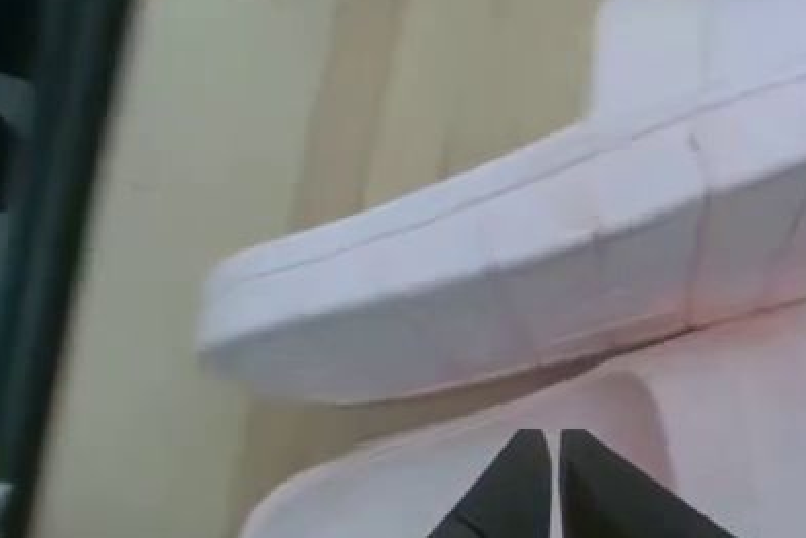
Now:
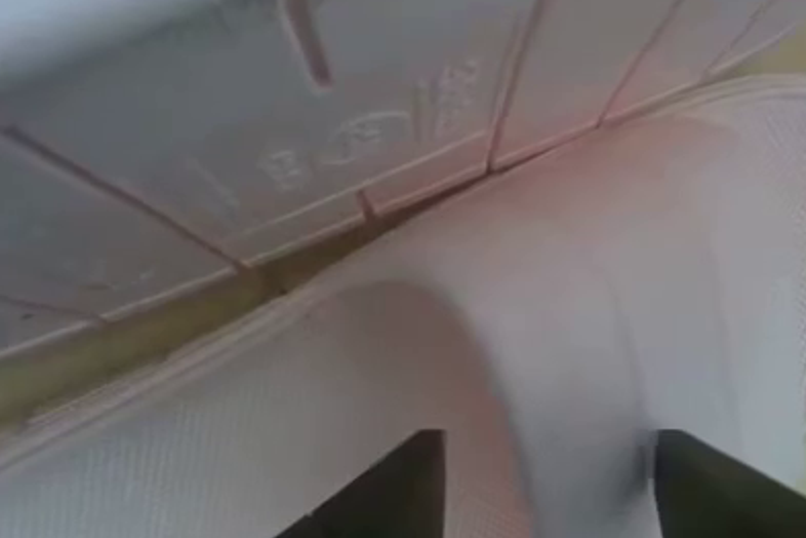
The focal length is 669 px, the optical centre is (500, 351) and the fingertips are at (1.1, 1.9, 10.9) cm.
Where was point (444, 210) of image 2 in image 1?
[657, 348]
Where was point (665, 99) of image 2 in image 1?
[805, 298]
